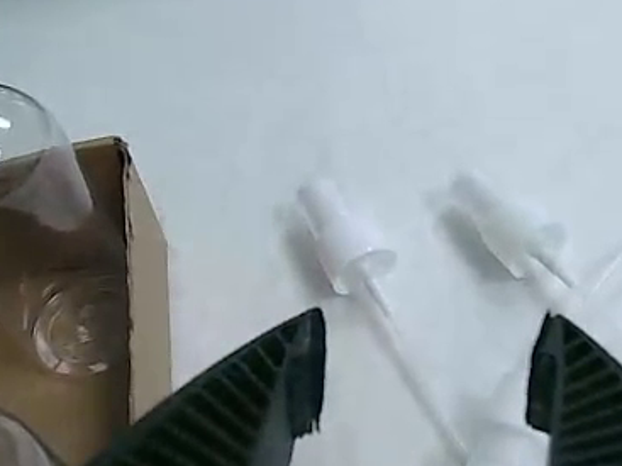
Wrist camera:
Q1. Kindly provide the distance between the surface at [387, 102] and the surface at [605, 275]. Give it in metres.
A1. ~0.124 metres

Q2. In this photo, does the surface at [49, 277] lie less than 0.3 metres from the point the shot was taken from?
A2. yep

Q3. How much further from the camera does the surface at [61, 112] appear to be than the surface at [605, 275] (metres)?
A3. My estimate is 0.096 metres.

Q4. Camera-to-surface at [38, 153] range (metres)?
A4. Estimated at 0.197 metres.

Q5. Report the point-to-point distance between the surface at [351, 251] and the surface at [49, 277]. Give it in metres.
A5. That's roughly 0.093 metres.

